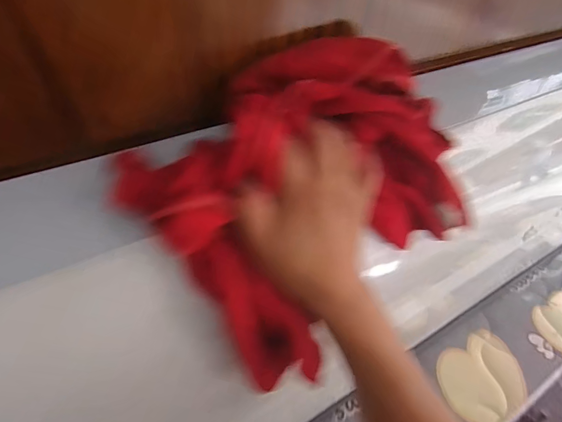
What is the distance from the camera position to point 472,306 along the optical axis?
84.5cm

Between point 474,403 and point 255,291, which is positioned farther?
point 474,403

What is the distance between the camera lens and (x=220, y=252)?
0.219 m

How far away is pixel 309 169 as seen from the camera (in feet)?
0.765

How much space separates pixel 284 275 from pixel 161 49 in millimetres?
164

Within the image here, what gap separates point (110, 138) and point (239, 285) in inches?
5.28

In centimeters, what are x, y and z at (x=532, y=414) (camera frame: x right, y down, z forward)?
(54.9, 44.4, 74.0)

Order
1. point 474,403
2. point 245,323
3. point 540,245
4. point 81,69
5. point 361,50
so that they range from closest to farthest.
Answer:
point 81,69 → point 245,323 → point 361,50 → point 474,403 → point 540,245

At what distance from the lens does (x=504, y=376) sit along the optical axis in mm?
791

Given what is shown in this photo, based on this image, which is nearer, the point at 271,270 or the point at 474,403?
the point at 271,270

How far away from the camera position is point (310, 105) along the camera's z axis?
24.6cm

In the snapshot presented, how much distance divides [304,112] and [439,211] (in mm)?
156

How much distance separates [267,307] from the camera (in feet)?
0.744

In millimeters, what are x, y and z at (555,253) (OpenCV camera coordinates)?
(883, 138, 1093)

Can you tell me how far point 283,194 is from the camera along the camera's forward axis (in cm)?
22.6

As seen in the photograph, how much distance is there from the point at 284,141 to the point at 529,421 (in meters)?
0.886

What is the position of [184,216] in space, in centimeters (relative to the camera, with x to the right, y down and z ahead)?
(-5.8, 0.3, 20.6)

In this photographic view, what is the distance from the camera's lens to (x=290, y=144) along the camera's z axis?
230 millimetres

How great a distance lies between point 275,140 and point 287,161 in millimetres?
16

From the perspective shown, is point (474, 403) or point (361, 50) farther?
point (474, 403)

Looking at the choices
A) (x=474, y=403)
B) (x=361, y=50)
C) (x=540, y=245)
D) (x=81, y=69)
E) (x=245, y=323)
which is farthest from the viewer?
(x=540, y=245)

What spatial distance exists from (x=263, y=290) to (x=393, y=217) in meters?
0.141

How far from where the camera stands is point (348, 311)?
0.772 feet
